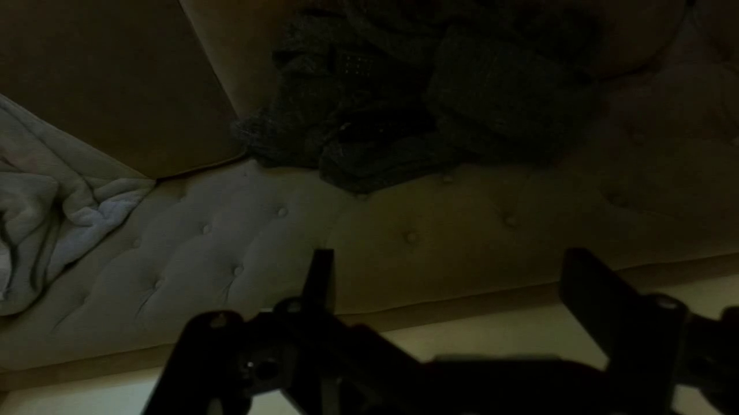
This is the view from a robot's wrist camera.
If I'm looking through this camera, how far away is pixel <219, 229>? 82.5 cm
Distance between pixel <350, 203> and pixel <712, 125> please 59.6 cm
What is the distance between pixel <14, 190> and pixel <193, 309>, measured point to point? 43.2 cm
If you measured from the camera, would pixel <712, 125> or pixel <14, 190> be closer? Pixel <712, 125>
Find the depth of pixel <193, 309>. 72.8 cm
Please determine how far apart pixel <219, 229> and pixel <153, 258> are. 13.6 cm
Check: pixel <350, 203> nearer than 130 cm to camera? Yes
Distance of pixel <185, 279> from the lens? 76.7 cm
